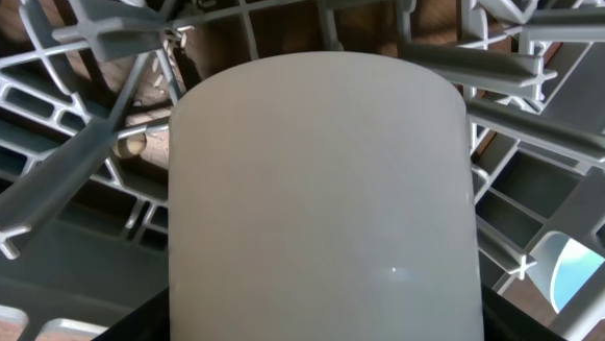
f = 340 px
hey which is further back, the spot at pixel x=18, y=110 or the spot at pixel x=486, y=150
The spot at pixel x=486, y=150.
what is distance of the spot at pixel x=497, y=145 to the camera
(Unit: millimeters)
212mm.
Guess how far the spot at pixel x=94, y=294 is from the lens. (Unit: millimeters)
137mm.
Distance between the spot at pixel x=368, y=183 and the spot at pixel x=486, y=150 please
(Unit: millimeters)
190mm.
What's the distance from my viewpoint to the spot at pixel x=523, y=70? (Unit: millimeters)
100mm.
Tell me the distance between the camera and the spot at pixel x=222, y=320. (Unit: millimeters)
61mm.
